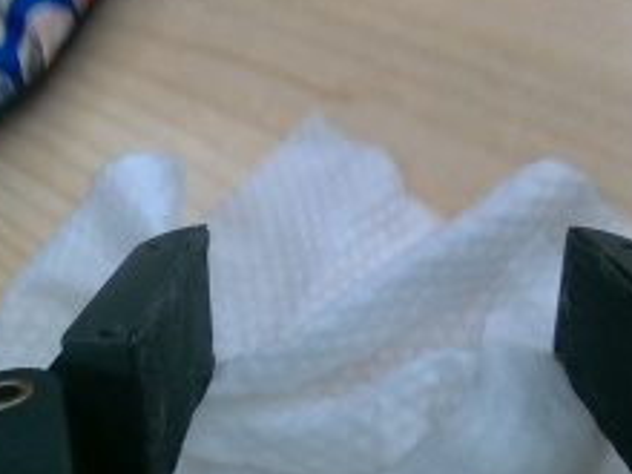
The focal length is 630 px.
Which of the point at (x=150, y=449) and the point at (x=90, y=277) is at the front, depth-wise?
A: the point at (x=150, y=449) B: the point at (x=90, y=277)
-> A
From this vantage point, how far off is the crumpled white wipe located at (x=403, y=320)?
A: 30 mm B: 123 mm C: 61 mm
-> B
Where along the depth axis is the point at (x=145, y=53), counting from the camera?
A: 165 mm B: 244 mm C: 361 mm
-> A
